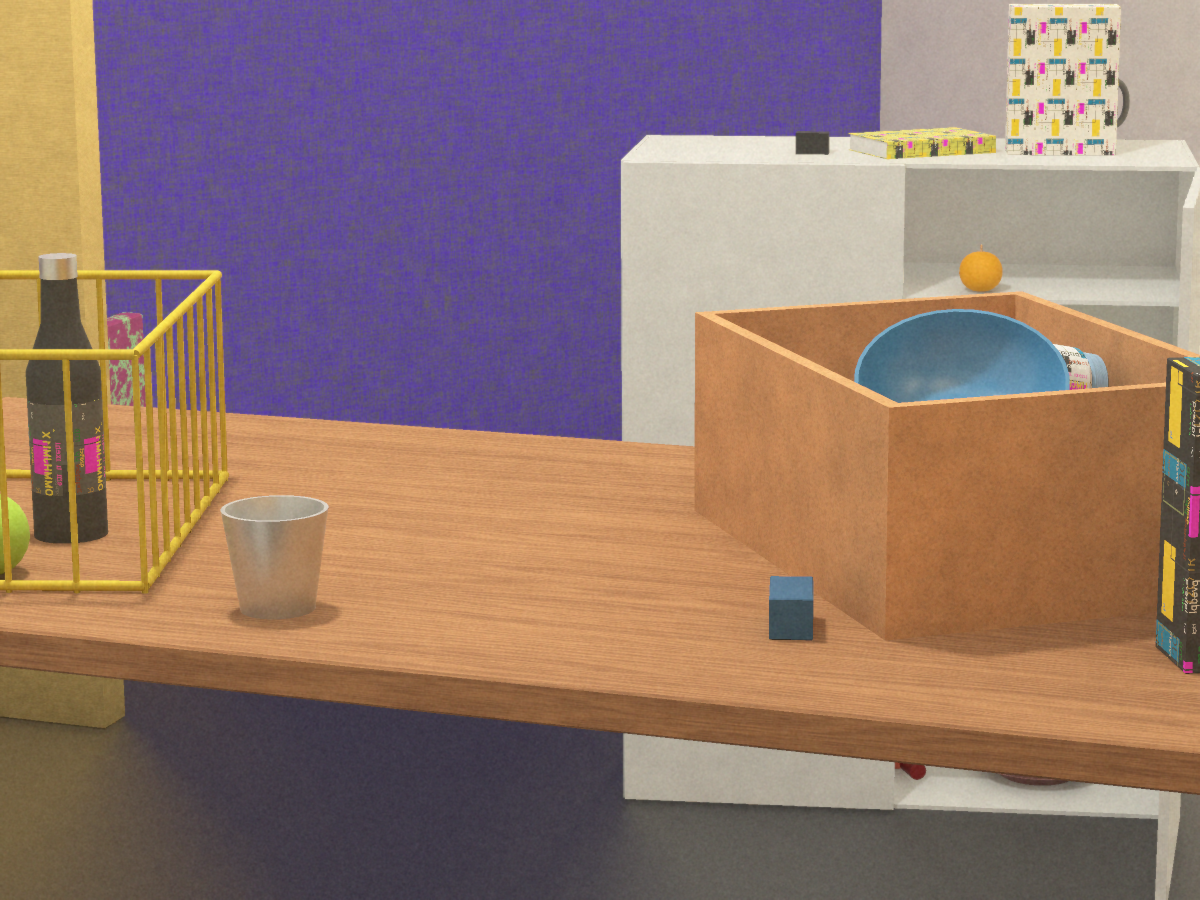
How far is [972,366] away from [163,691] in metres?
2.85

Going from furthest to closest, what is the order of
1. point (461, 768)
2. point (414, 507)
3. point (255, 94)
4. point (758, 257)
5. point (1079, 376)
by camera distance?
point (255, 94), point (461, 768), point (758, 257), point (414, 507), point (1079, 376)

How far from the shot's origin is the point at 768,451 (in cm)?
221.3

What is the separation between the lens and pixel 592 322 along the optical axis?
6.42 metres

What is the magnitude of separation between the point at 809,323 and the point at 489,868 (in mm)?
1773

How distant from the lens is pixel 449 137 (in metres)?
6.10

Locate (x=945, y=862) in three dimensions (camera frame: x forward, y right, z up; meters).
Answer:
(3.982, 0.486, -0.581)

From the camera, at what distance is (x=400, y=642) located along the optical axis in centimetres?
202.2

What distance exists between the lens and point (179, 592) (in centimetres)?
215.3

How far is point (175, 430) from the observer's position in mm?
2262

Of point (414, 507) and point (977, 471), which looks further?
point (414, 507)

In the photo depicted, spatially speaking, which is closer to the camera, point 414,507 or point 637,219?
point 414,507

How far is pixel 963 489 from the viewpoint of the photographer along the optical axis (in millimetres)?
2013

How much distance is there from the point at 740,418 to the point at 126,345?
3.06m

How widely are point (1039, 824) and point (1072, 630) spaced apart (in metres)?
2.15

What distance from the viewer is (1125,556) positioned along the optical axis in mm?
2066

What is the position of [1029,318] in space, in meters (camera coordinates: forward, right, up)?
(2.405, 0.365, 0.112)
